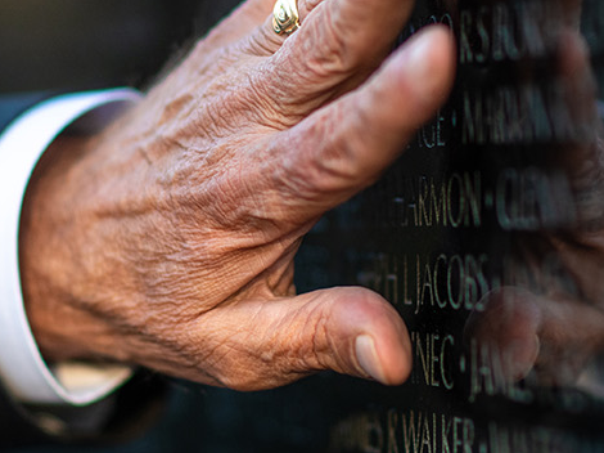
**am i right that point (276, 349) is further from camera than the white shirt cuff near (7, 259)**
no

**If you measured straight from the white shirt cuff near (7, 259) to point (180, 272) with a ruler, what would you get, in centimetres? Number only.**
8.1

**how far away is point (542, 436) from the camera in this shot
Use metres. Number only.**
0.303

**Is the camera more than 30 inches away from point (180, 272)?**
no

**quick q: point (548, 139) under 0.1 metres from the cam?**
no

